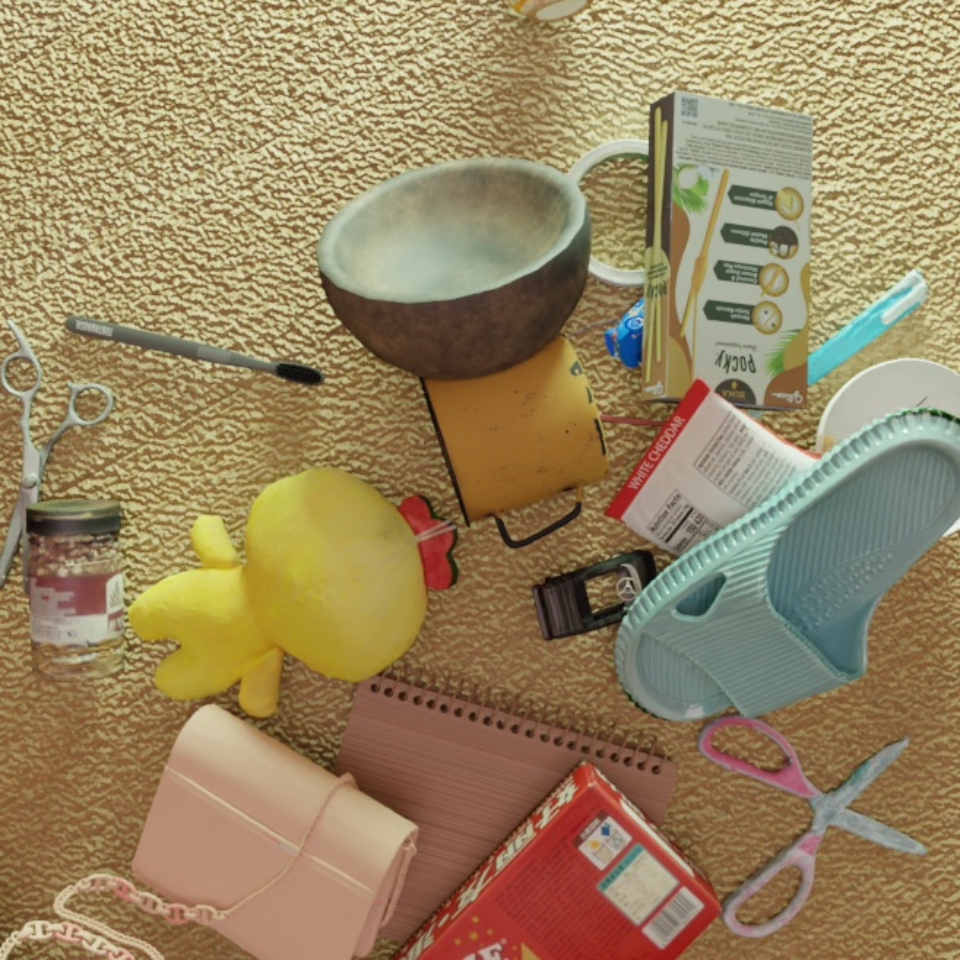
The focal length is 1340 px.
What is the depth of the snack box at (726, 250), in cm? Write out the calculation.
Endpoints: (733, 100), (724, 400)
Actual span ≈ 18.6 cm
Span in pixels = √((733 − 724)² + (400 − 100)²) = 300 px
Distance from the camera = focal length × actual span / span in pixels = 1340 × 18.6 / 300 = 83.1 cm
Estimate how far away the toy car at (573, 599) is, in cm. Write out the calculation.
Endpoints: (536, 612), (656, 572)
Actual span ≈ 7.9 cm
Span in pixels = √((656 − 536)² + (612 − 572)²) = 126 px
Distance from the camera = focal length × actual span / span in pixels = 1340 × 7.9 / 126 = 84.0 cm
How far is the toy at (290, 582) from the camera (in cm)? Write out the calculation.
Endpoints: (155, 671), (454, 528)
Actual span ≈ 20.3 cm
Span in pixels = √((454 − 155)² + (671 − 528)²) = 331 px
Distance from the camera = focal length × actual span / span in pixels = 1340 × 20.3 / 331 = 82.2 cm
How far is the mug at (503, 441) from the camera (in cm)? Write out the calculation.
Endpoints: (503, 370), (554, 531)
Actual span ≈ 10.3 cm
Span in pixels = √((554 − 503)² + (531 − 370)²) = 169 px
Distance from the camera = focal length × actual span / span in pixels = 1340 × 10.3 / 169 = 81.7 cm
